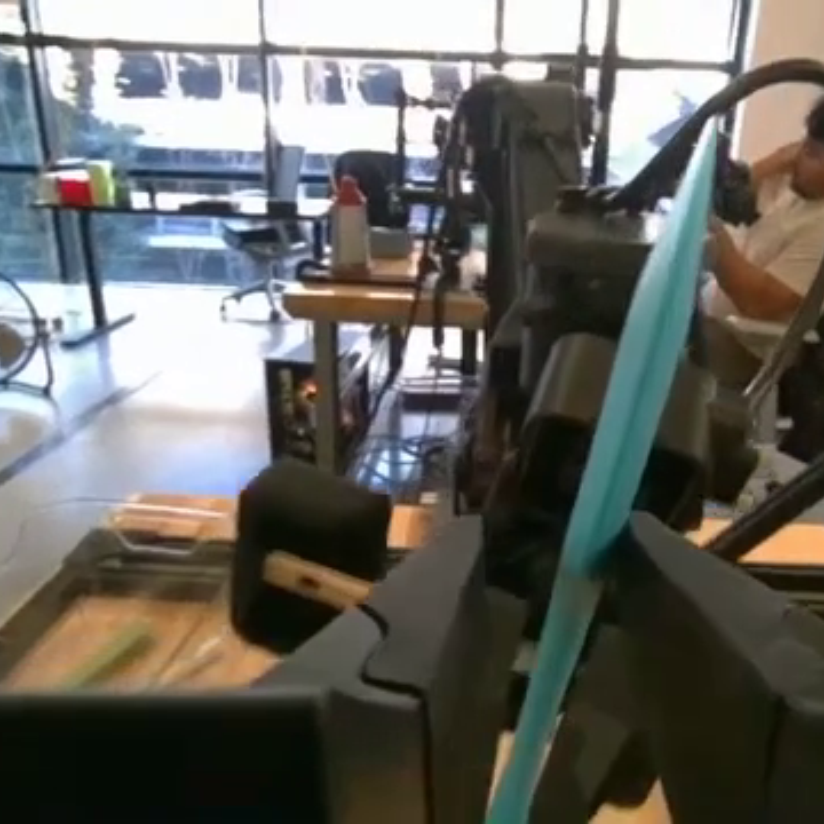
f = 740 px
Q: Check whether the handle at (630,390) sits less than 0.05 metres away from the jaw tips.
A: yes
